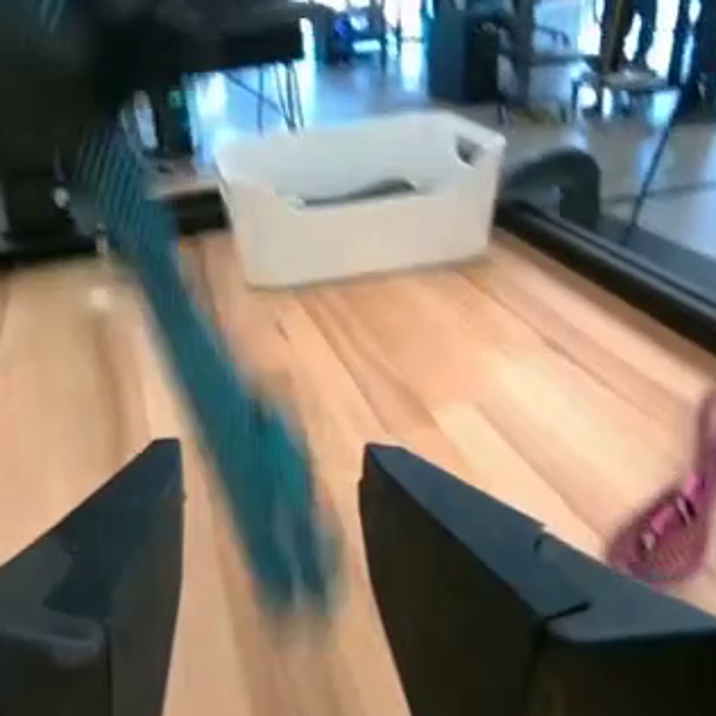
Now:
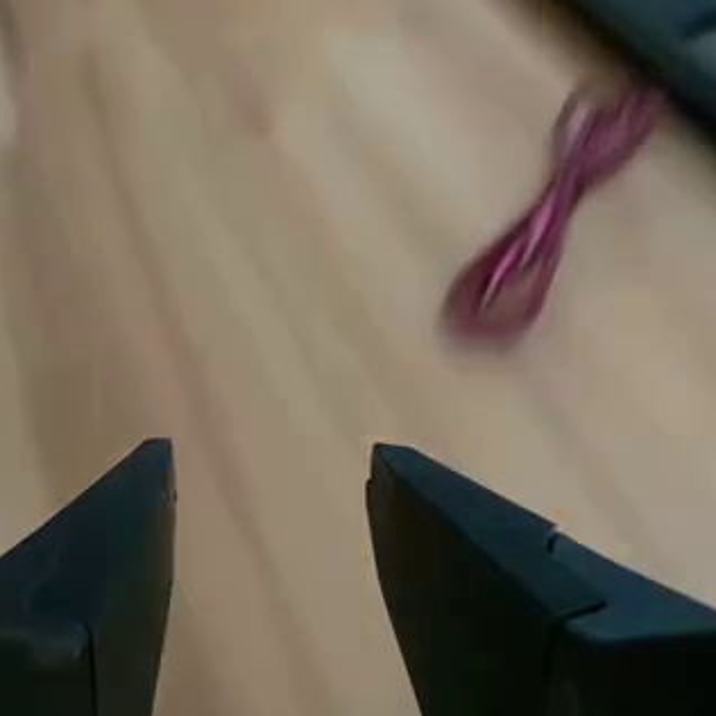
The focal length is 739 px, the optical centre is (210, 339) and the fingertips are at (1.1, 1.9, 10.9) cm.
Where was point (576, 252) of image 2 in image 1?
out of view
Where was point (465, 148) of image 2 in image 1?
[611, 435]
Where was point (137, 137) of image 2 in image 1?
[322, 426]
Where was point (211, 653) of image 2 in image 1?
out of view
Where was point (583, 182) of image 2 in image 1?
out of view
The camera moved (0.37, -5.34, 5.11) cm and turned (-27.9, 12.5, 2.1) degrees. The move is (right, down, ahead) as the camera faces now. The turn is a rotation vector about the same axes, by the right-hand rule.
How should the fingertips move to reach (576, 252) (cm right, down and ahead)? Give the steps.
In image 1: out of view, so can't triangulate
Estimated depth: about 26.1 cm
Right of the camera = (x - centre x) * depth / focal length = (576 - 210) * 26.1 / 739 = 12.9 cm
Down from the camera = (y - centre y) * depth / focal length = (252 - 339) * 26.1 / 739 = -3.1 cm
Offset = (right, down, depth) - fingertips = (12.9, -3.1, 26.1) - (1.1, 1.9, 10.9) = (11.8, -5.0, 15.2) cm
Would the fingertips close on that exact spot? no
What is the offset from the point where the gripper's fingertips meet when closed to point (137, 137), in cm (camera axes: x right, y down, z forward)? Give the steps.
In image 1: (322, 426)
Lens distortion: small
With the camera's turn undone = (322, 426) rotated by (27.9, -12.5, -2.1) degrees = (155, 51)
Shift in y = 51 - 137 = -86 px
Pixels from centre = 51 - 339 = -288 px
Depth = (focal length * move down - pixels from centre * move ahead) / shift = (739 * (-5.34) - (-288) * 5.11) / (-86) = (-3946.26 - (-1471.68)) / (-86) = -2474.58 / (-86) = 28.8 cm
Right of the camera = (x - centre x) * depth / focal length = (137 - 210) * 28.8 / 739 = -2.8 cm
Down from the camera = (y - centre y) * depth / focal length = (137 - 339) * 28.8 / 739 = -7.9 cm
Offset = (right, down, depth) - fingertips = (-2.8, -7.9, 28.8) - (1.1, 1.9, 10.9) = (-3.9, -9.8, 17.9) cm
Would the fingertips close on that exact spot? no
